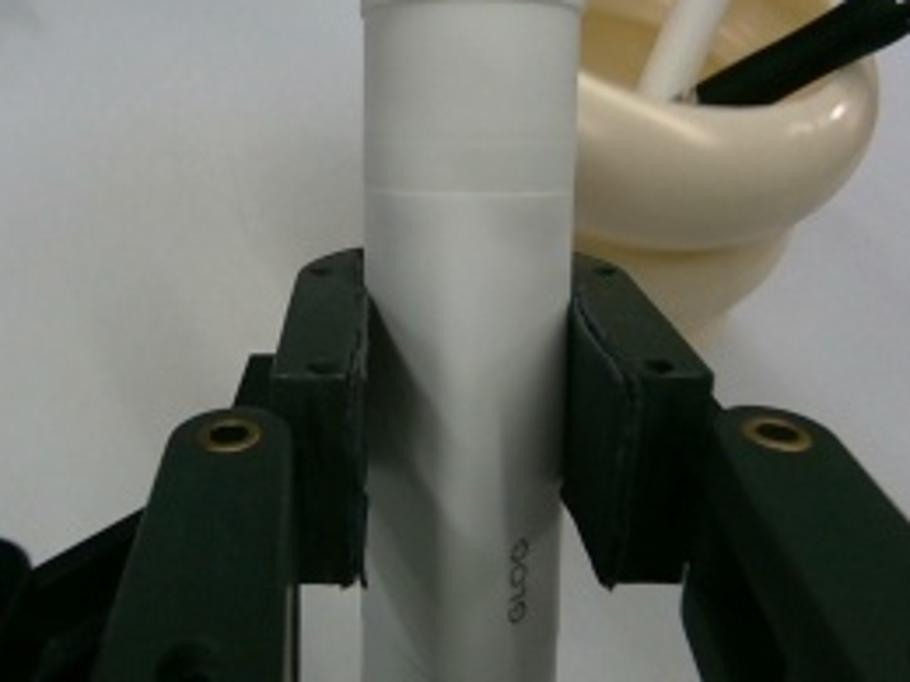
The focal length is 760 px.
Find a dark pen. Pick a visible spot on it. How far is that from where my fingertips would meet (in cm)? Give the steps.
Where the fingertips would meet: at (447, 306), depth ≈ 11.2 cm
Dark pen: at (890, 8), depth ≈ 13.8 cm
Forward = object depth - fingertip depth = 13.8 - 11.2 = 2.6 cm
Right of the fingertips ≈ 8.3 cm
Down from the fingertips ≈ -5.3 cm
Total distance = √(forward² + right² + down²) = √(2.6² + 8.3² + (-5.3)²) = 10.2 cm
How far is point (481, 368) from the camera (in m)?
0.08
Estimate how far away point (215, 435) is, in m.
0.07
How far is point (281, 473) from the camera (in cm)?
6.4
